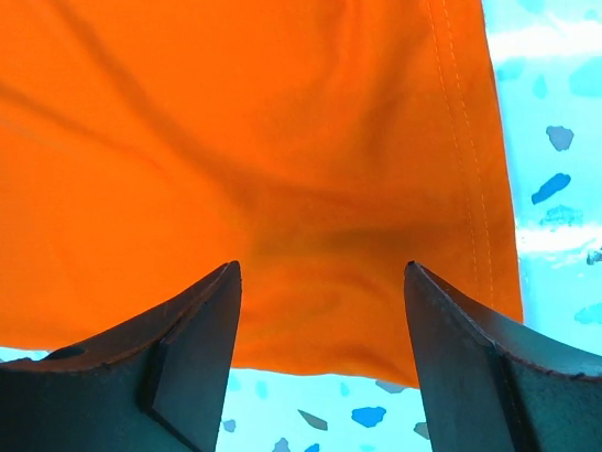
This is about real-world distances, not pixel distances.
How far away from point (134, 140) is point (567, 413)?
212mm

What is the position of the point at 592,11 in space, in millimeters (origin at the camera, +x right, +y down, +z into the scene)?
(103, -76, 145)

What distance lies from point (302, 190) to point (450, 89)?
0.248 feet

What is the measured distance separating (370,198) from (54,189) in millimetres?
172

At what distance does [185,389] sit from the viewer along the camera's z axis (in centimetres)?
9.3

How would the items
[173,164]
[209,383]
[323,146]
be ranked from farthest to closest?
[173,164], [323,146], [209,383]

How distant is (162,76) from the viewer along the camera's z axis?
202 millimetres

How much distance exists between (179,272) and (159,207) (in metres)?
0.036

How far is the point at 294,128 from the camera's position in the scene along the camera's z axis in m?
0.190

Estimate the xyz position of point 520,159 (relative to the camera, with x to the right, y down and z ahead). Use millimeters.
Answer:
(86, -26, 165)

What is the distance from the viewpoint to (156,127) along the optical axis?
8.30 inches

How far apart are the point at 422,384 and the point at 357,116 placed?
0.355ft

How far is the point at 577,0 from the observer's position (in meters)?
0.145

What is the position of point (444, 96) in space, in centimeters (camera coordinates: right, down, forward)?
(5.6, -5.1, 16.6)

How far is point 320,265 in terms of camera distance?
20.4 cm

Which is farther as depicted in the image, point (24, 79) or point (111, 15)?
point (24, 79)

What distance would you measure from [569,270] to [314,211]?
4.34 inches

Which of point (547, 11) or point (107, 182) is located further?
point (107, 182)

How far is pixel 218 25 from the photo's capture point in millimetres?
187

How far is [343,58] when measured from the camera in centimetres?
17.5

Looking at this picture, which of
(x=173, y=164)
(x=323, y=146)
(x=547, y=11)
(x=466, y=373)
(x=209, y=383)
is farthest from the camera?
(x=173, y=164)

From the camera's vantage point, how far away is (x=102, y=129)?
0.723ft

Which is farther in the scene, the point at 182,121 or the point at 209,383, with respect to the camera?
the point at 182,121
